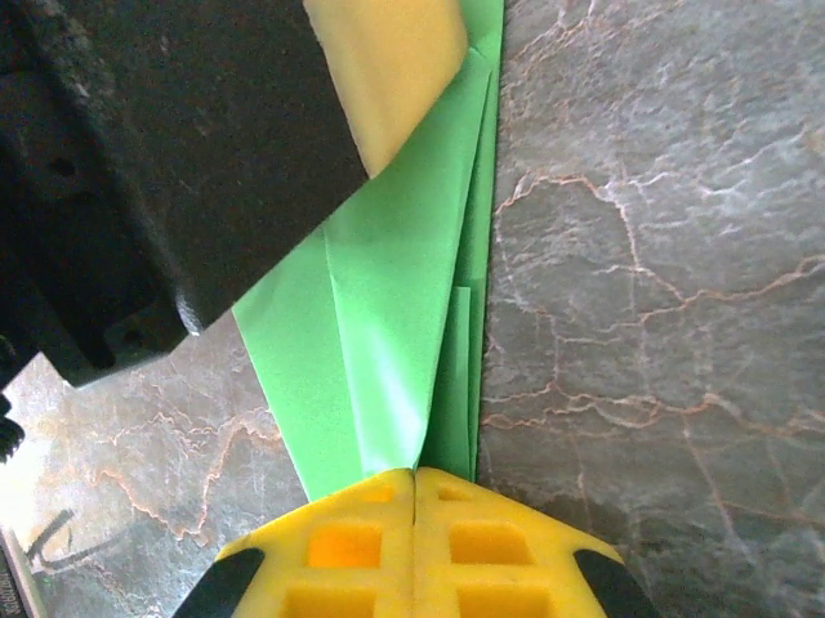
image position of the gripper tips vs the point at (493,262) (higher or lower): lower
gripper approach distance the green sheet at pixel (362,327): 2.4 cm
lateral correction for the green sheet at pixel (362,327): left by 1.2 cm
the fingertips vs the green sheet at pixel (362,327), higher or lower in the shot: lower
